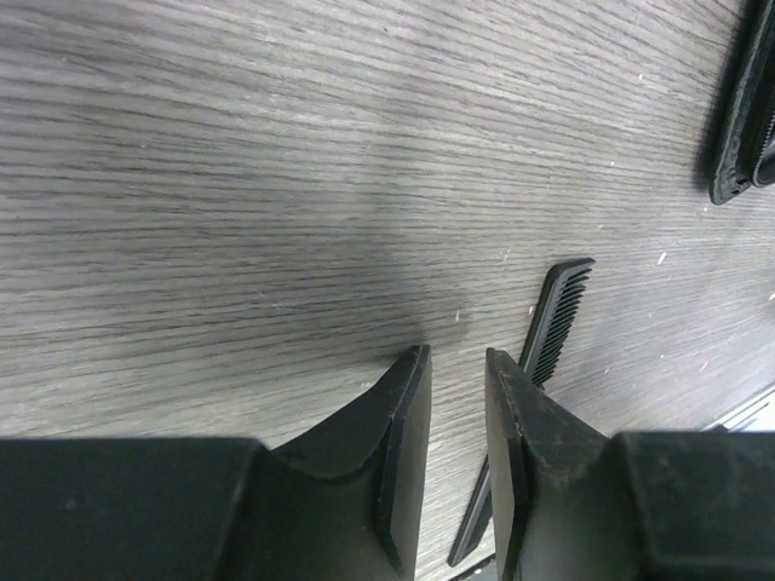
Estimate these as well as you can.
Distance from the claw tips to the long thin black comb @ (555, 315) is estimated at 5.2 centimeters.
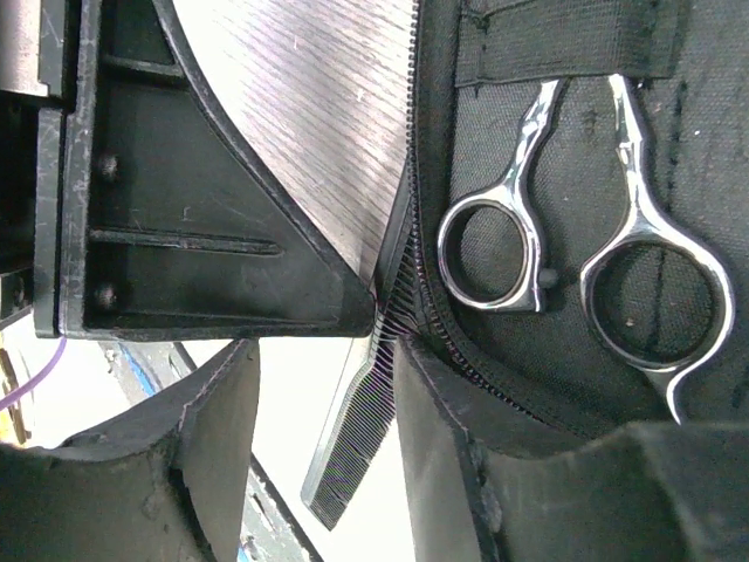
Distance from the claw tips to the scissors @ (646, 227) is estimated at 8.9 centimeters.
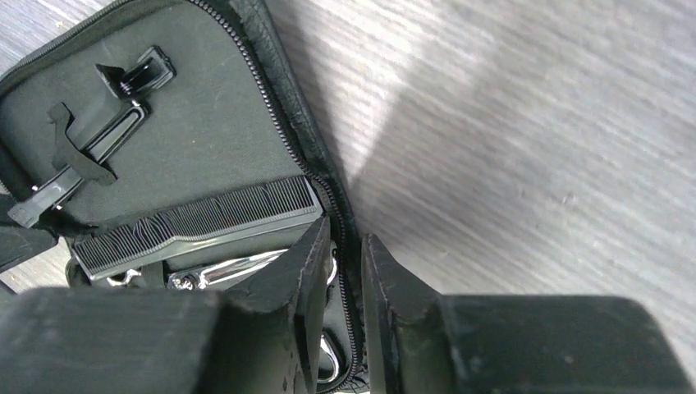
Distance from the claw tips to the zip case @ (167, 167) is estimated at 9.9 centimeters.
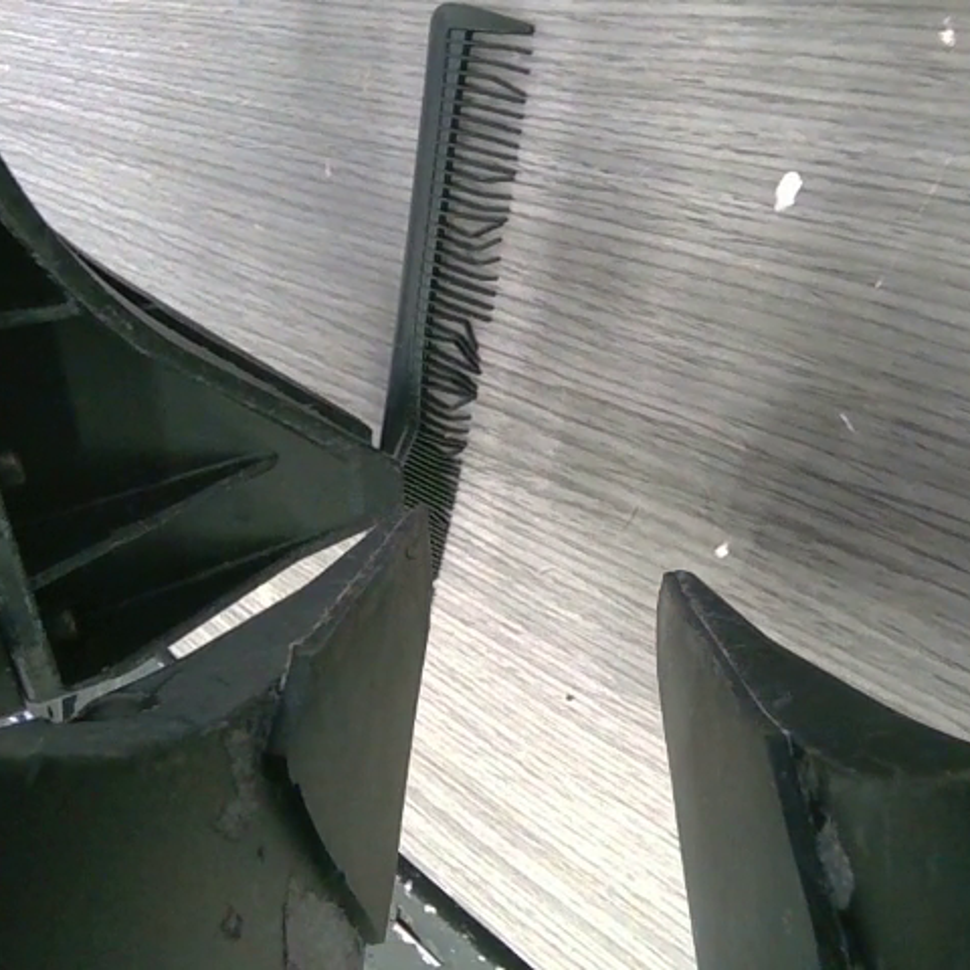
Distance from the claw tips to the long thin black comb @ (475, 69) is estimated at 10.1 centimeters.
